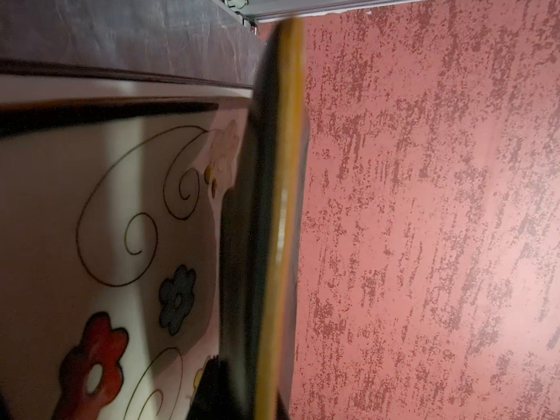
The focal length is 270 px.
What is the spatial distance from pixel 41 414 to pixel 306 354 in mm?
490

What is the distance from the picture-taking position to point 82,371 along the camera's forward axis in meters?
0.08

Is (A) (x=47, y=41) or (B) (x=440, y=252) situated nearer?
(A) (x=47, y=41)

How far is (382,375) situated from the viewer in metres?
0.48

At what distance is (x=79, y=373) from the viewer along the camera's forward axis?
80 millimetres

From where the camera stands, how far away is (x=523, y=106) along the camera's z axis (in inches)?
13.62

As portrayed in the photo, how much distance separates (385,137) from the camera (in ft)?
1.25

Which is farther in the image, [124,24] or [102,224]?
[124,24]

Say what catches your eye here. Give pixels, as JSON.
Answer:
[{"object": "floral plate", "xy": [62, 228]}]

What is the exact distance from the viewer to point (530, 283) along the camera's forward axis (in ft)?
1.28

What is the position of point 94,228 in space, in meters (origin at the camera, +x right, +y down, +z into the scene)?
(-0.062, 0.006, 0.082)

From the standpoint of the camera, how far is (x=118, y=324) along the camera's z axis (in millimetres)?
98

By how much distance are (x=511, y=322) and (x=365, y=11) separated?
1.354 feet

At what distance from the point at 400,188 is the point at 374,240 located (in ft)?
0.25

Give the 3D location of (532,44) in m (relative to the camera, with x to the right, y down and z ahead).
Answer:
(0.254, -0.158, 0.331)

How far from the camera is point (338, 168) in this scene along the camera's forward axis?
0.40 meters

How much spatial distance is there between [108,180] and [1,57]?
0.05m

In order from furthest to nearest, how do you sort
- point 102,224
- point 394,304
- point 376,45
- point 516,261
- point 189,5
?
point 394,304 > point 516,261 > point 376,45 > point 189,5 > point 102,224
